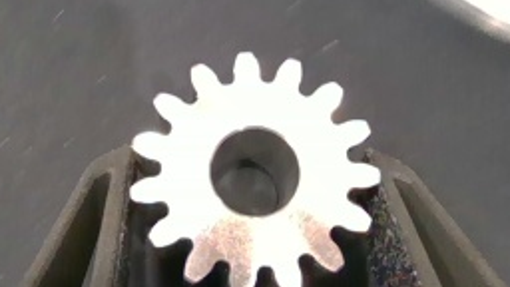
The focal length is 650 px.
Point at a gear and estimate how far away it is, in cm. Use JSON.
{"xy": [255, 132], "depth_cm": 11.4}
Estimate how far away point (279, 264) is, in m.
0.105
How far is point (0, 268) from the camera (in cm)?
13.1
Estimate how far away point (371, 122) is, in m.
0.138
